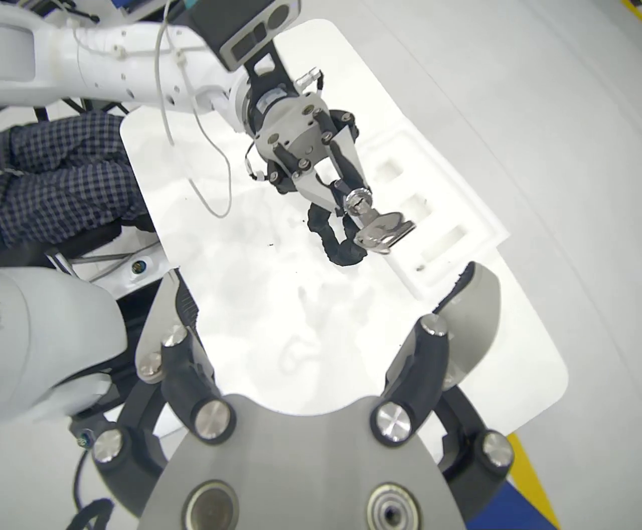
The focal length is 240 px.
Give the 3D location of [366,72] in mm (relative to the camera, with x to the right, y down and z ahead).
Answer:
(124, -422, 533)

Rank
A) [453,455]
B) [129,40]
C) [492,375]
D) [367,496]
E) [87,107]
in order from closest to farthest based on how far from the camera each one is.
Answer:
[367,496] → [453,455] → [129,40] → [492,375] → [87,107]

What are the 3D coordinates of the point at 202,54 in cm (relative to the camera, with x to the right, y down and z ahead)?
(-12.2, -22.0, 25.1)

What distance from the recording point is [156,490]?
0.047m

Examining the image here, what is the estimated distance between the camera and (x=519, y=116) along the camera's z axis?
3.711 feet

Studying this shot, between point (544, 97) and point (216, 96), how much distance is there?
1728 millimetres

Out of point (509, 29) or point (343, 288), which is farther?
point (509, 29)

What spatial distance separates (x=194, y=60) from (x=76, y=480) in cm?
183.3

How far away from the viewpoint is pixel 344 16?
131.8cm

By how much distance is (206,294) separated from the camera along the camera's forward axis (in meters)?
0.489

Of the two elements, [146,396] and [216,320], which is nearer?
[146,396]

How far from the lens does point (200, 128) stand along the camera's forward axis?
1.791 ft

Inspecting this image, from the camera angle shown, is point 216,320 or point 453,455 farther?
point 216,320

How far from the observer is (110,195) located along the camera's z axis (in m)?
0.635

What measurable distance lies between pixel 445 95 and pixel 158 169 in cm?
138.0

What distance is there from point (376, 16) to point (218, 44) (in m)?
1.765

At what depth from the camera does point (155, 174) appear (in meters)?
0.535

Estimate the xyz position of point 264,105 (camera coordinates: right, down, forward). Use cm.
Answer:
(-4.9, -14.8, 23.4)

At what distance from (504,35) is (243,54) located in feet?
6.306

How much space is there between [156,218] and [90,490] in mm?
1509

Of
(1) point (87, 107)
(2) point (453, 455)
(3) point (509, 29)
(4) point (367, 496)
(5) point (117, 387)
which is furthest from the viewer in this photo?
(3) point (509, 29)

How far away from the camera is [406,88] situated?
1.210 meters

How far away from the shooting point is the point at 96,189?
0.619 meters
